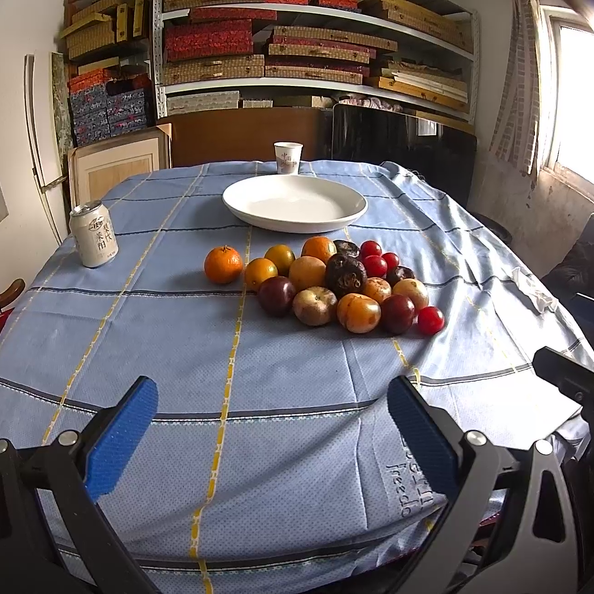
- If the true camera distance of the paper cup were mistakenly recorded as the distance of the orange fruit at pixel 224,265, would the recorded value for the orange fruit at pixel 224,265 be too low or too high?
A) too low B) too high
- B) too high
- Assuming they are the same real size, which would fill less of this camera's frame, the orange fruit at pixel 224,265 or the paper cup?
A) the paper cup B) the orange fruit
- A) the paper cup
